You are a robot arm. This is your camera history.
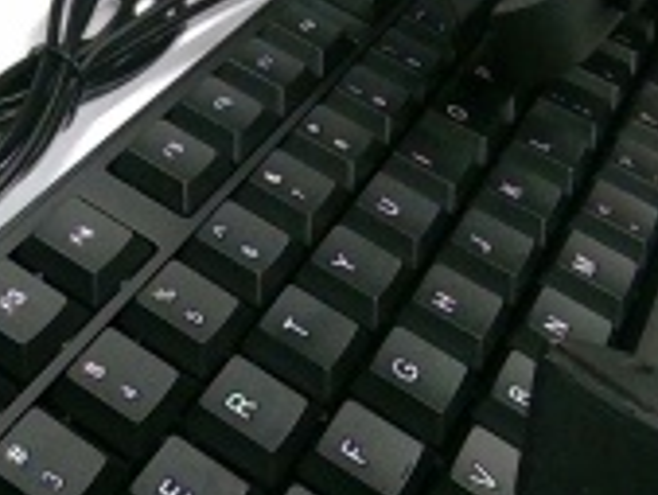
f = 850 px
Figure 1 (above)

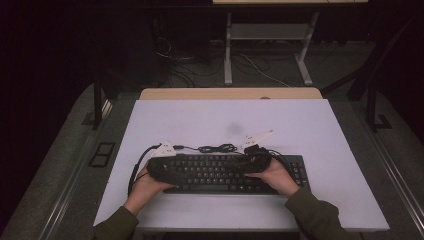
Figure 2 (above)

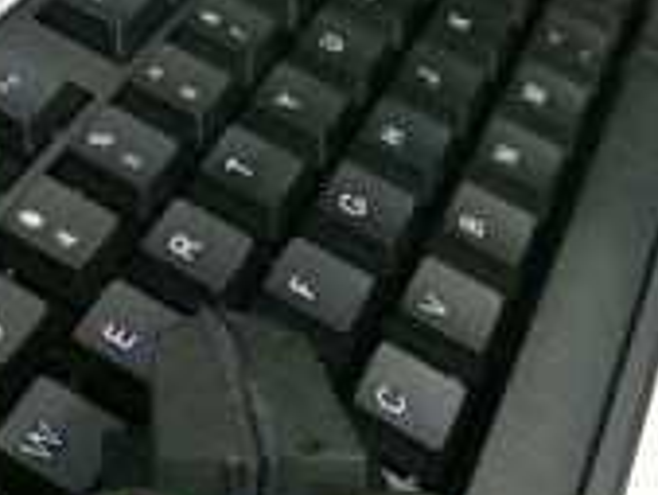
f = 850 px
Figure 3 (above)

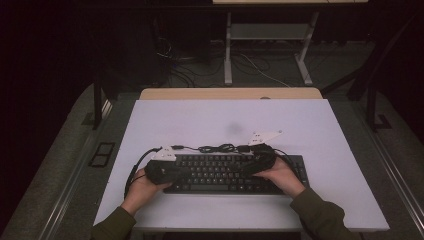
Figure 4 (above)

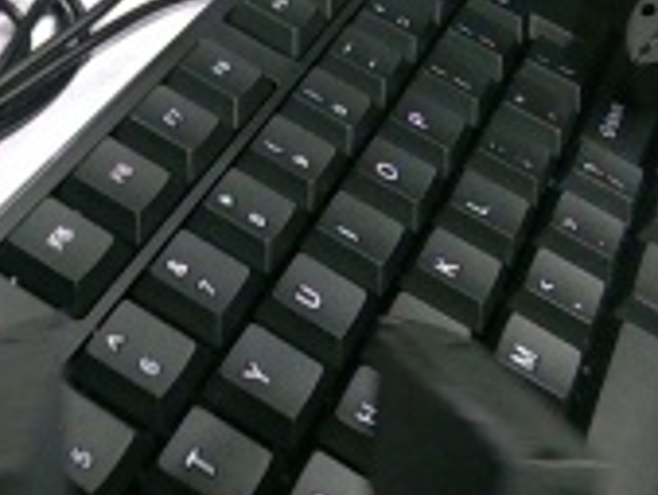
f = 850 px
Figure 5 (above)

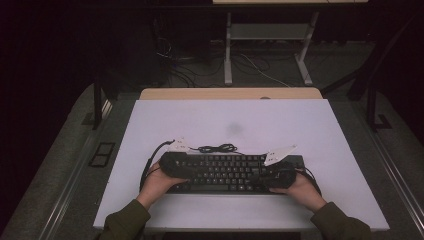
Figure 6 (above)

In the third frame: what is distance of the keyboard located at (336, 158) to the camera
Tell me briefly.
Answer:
Depth: 15.6 centimeters.
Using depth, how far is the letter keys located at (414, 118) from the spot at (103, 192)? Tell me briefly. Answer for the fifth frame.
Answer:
About 7.3 centimeters.
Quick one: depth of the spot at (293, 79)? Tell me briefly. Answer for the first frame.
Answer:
Around 19.0 centimeters.
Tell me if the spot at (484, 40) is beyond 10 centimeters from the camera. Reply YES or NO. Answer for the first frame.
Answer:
YES
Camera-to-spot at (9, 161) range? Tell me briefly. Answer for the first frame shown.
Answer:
About 16.9 centimeters.
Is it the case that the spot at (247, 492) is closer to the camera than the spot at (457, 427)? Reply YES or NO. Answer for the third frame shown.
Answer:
YES
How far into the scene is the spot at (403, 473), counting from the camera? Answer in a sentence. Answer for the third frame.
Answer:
The camera is 12.1 centimeters from the spot at (403, 473).
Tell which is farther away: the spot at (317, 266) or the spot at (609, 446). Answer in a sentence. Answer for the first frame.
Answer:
The spot at (317, 266) is more distant.
